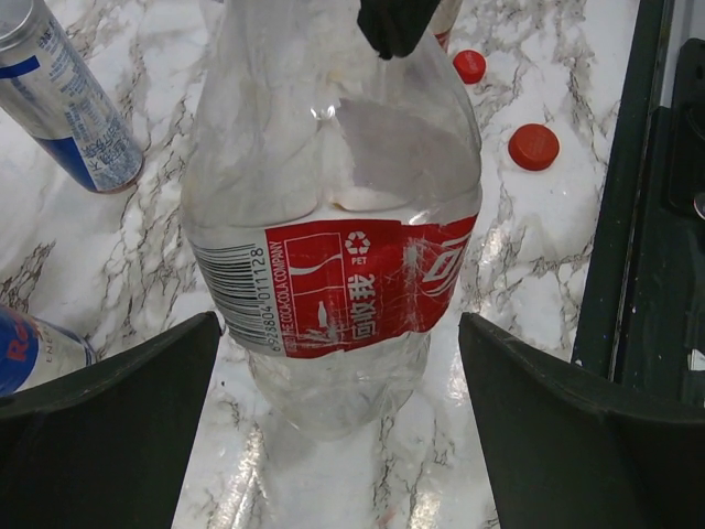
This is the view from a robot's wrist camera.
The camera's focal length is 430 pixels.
If the red label @ (x=358, y=283) tows the soda can @ (x=52, y=94) behind it, which way is the pair heading in the image, right or left? right
Dragging both straight at the camera, does the red label @ (x=358, y=283) reach it before the soda can @ (x=52, y=94)? yes
Turn this picture through a full turn: is the soda can @ (x=52, y=94) then on the right or left of it? left
